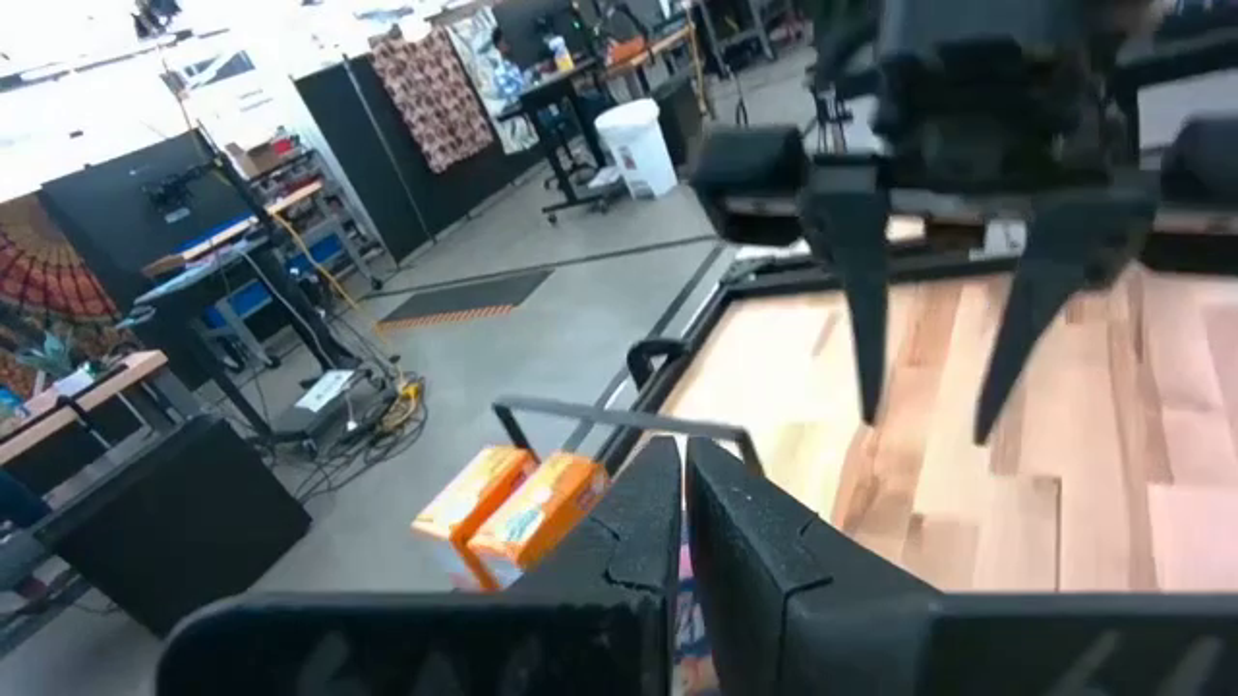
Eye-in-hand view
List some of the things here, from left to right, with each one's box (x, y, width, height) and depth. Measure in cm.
orange patterned umbrella: [0, 195, 118, 130], 351.9 cm
black monitor: [39, 131, 211, 174], 258.1 cm
black standing desk: [133, 236, 223, 201], 280.7 cm
patterned brown cloth: [371, 29, 122, 145], 541.2 cm
black floor mat: [379, 271, 172, 60], 399.4 cm
orange box: [412, 447, 124, 145], 38.0 cm
orange box: [468, 452, 139, 136], 34.0 cm
black standing desk: [497, 58, 126, 166], 431.8 cm
white bucket: [594, 99, 83, 98], 416.4 cm
black standing desk: [1110, 27, 128, 126], 79.8 cm

